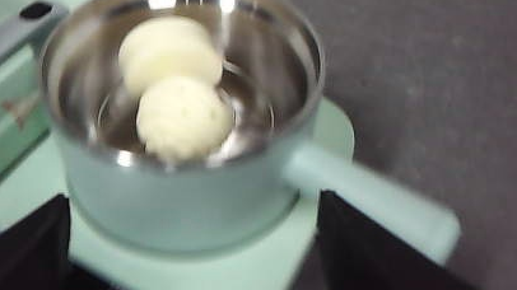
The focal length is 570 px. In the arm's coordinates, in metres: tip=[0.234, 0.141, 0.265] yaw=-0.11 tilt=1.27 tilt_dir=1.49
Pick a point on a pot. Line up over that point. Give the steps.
Pot: pixel (181, 192)
Where the gripper would land: below the picture
Offset right in the picture ~ -0.014 m
Offset up in the picture ~ 0.101 m
Picture right, in the arm's axes = (cos(yaw), sin(yaw)) = (cos(-0.11), sin(-0.11)) = (0.994, -0.110)
Picture up, in the arm's axes = (-sin(yaw), cos(yaw)) = (0.110, 0.994)
Move = offset right * picture right + offset up * picture up = -0.014 * (0.994, -0.110) + 0.101 * (0.110, 0.994) = (-0.003, 0.102) m
New position = tip + move = (0.234, 0.141) + (-0.003, 0.102) = (0.231, 0.243) m
Distance to move = sqrt((-0.003)**2 + 0.102**2) = 0.102 m
Lined up before the move (within 0.02 m)? 0.102 >= 0.02, so no
